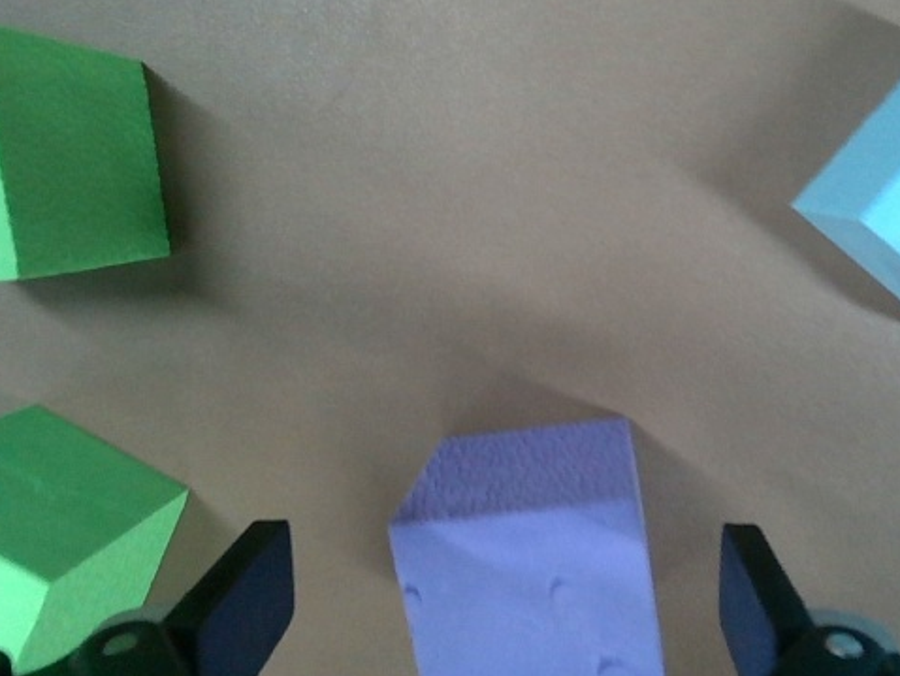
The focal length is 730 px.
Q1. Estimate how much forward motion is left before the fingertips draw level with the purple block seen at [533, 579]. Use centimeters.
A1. 0.7 cm.

